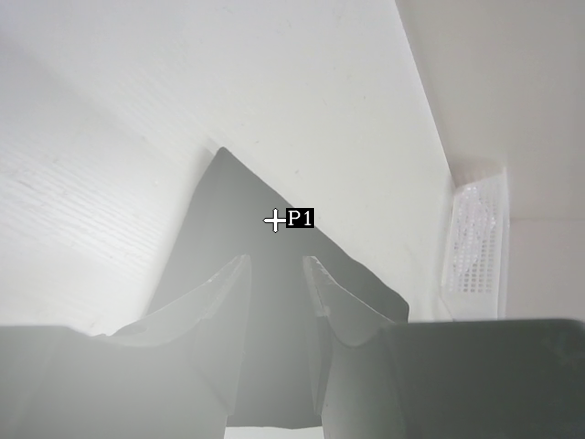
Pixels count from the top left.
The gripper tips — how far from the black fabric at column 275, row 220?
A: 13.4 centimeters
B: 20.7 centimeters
A
